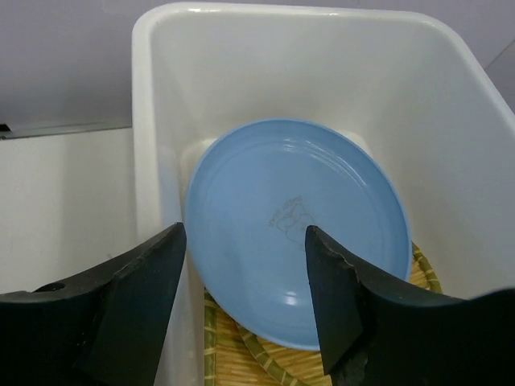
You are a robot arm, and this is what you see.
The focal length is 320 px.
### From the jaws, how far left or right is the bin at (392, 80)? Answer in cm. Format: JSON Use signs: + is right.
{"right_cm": 14.3}

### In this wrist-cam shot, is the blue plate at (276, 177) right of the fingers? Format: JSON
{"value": true}

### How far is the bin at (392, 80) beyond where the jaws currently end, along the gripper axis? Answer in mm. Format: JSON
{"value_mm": 217}

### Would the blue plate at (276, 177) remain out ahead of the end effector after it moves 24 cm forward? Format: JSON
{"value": false}

